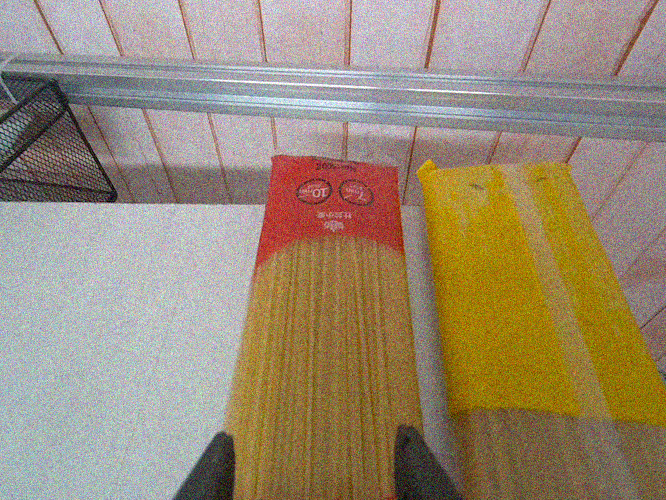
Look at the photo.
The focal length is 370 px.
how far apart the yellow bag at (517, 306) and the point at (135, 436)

18.0 centimeters

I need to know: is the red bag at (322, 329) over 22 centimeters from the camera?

no

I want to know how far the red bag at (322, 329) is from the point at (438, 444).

6.6 centimeters

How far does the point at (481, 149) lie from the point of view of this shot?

35.4 centimeters

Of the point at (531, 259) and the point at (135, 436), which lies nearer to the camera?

the point at (135, 436)

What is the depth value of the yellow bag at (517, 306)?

17.0 centimeters

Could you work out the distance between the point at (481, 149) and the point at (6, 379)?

38.4 centimeters

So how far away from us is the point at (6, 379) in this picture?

17.4 centimeters

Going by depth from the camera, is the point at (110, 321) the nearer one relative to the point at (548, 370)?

no

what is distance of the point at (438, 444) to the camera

15.9 centimeters

